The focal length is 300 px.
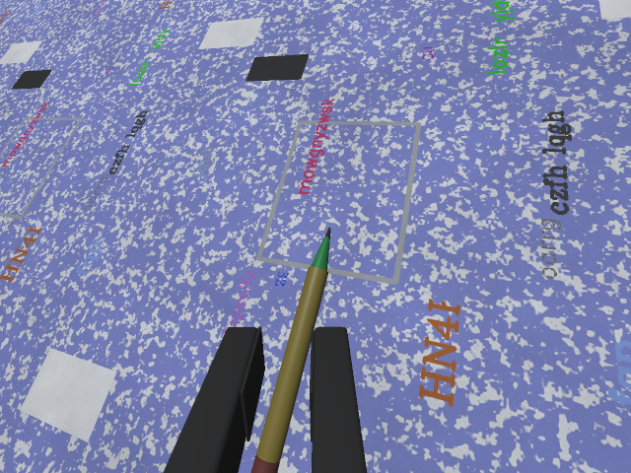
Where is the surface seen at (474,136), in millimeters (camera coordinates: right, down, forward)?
(85, -53, 157)

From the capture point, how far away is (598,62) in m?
0.16

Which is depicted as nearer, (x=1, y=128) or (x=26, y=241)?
(x=26, y=241)

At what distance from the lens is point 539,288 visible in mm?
124

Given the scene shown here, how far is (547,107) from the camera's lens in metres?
0.15

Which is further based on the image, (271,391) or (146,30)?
(146,30)

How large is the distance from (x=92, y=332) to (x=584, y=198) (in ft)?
0.85

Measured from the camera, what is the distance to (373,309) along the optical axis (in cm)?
13.6

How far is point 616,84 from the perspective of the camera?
0.489 ft

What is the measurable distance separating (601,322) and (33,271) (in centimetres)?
31.1

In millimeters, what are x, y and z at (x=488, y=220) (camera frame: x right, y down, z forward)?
(81, -8, 139)

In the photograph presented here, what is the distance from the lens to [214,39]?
248 mm

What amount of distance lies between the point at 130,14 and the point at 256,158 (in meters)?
0.26

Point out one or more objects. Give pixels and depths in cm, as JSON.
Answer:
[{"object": "pen", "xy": [293, 365], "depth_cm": 12.6}]

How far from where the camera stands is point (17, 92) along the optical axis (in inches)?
11.63

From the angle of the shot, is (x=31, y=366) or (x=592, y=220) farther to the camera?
(x=31, y=366)

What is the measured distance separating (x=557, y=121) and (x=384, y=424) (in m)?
0.17

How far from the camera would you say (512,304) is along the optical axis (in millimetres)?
124
